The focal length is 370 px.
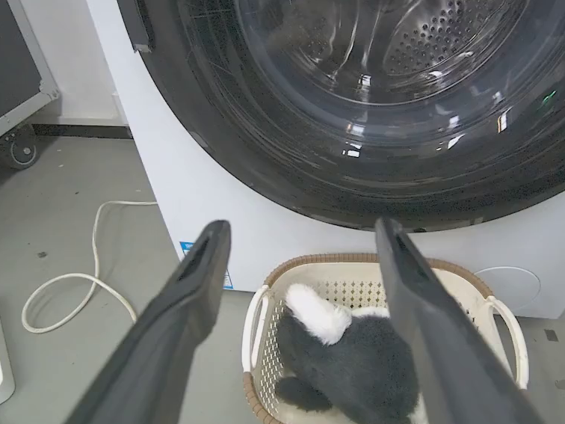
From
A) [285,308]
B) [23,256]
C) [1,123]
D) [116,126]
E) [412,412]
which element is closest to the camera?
[412,412]

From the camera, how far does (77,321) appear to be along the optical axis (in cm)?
66.3

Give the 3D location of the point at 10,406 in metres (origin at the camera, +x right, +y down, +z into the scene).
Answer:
(-0.402, 0.289, 0.557)

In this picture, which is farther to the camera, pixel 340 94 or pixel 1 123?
pixel 1 123

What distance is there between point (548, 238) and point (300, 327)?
33.4 centimetres

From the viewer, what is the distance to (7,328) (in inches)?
26.39

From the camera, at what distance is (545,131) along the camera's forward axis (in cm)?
30.8

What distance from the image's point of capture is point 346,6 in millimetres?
356

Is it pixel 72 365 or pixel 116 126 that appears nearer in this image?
pixel 72 365

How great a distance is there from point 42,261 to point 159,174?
0.480 m

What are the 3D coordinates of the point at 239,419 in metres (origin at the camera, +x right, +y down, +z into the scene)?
(-0.058, 0.284, 0.502)

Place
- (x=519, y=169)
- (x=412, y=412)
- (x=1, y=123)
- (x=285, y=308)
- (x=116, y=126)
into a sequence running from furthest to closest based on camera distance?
1. (x=116, y=126)
2. (x=1, y=123)
3. (x=285, y=308)
4. (x=412, y=412)
5. (x=519, y=169)

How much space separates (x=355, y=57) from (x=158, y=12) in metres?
0.197

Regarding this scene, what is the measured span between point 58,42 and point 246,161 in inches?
36.90

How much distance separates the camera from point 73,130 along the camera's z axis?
3.970ft

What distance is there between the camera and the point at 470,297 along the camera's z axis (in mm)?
457

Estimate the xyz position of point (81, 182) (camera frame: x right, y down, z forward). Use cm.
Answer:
(-53.8, -7.8, 101.6)

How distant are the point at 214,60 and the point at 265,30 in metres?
0.063

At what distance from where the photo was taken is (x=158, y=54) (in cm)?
35.3

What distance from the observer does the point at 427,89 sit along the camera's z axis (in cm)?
38.6

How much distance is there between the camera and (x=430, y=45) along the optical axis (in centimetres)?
35.9

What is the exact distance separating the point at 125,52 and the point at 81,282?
20.10 inches

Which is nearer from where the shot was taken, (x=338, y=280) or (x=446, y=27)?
(x=446, y=27)
